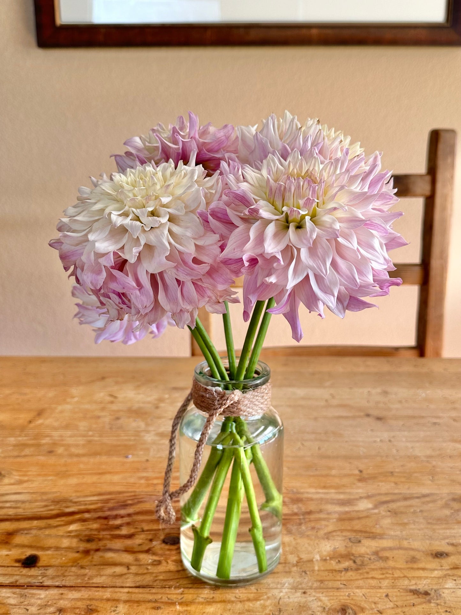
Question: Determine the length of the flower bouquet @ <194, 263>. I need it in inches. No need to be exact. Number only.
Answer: 11

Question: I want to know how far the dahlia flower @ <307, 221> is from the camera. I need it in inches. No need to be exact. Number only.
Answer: 19

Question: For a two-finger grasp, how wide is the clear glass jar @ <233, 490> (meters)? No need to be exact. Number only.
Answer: 0.07

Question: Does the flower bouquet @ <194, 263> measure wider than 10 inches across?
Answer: No

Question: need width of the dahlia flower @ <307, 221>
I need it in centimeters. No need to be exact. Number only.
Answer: 12

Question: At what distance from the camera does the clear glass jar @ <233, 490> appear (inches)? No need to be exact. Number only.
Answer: 23

